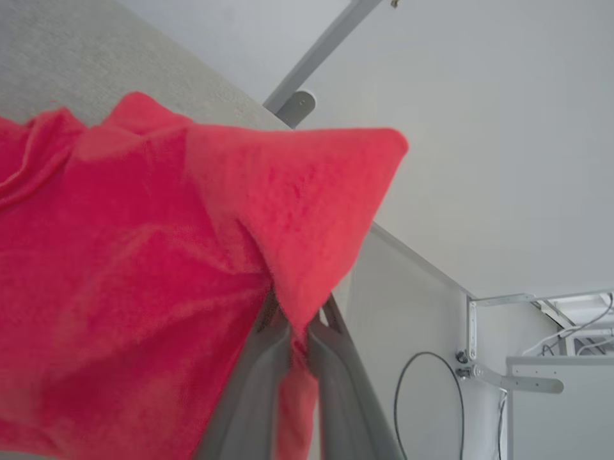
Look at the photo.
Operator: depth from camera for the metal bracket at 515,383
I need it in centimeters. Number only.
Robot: 93.2
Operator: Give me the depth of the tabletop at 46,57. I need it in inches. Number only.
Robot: 7.9
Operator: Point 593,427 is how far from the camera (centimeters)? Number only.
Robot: 75.7
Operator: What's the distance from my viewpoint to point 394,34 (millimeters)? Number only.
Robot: 470
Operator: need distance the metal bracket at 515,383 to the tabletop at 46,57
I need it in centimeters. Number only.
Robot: 121.8
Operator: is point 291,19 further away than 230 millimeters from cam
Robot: Yes.
